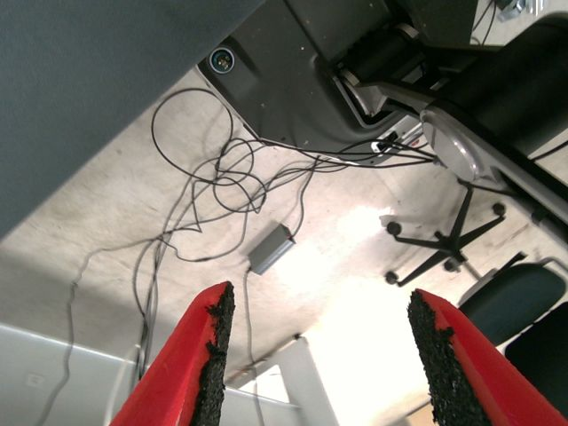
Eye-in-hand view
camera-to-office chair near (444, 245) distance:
1.736 m.
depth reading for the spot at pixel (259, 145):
1.193 m.
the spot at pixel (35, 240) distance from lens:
1.149 m.
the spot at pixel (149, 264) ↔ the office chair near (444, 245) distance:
1.387 m.
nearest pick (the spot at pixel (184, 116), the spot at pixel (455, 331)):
The spot at pixel (455, 331).
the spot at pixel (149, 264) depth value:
1.361 m.
